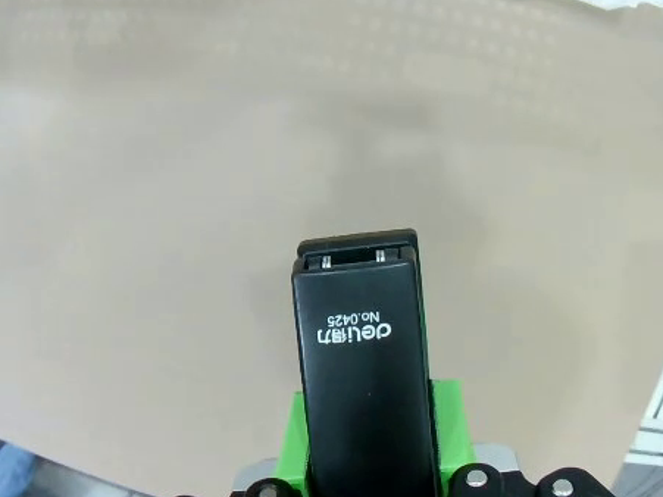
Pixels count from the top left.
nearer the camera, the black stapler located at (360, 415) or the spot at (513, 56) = The black stapler located at (360, 415).
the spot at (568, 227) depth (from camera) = 32.3 cm.
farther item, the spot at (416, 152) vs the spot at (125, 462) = The spot at (125, 462).
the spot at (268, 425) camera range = 38.0 cm.
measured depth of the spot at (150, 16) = 32.2 cm.
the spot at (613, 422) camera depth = 34.9 cm.
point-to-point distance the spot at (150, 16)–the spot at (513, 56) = 23.7 cm.
